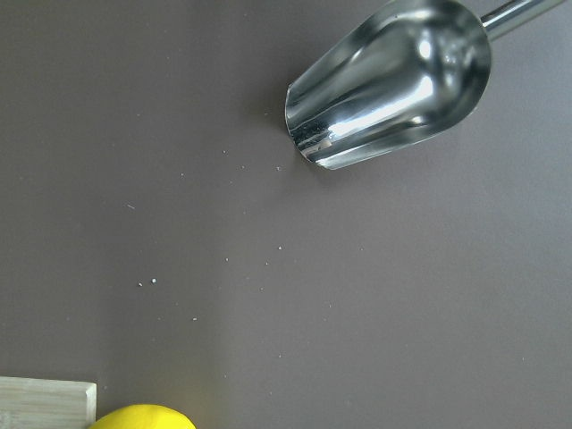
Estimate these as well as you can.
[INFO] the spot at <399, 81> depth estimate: 30.3 cm.
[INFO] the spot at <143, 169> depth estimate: 32.5 cm.
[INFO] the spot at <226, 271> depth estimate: 33.1 cm.
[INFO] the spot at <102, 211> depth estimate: 32.5 cm.
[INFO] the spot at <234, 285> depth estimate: 33.1 cm.
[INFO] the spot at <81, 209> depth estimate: 32.5 cm.
